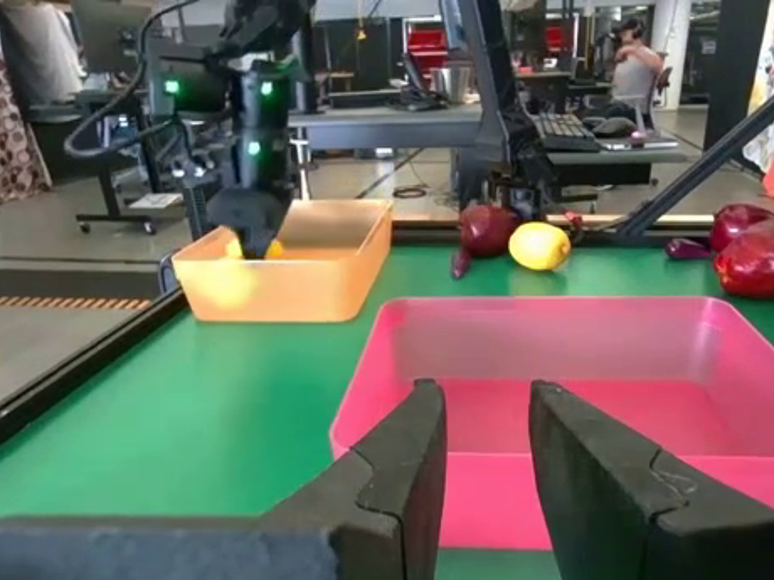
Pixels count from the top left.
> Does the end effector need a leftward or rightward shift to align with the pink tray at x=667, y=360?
right
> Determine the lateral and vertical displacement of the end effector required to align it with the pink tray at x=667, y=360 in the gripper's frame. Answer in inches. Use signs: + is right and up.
6.5, -5.0
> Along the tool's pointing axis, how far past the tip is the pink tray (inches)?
11.2
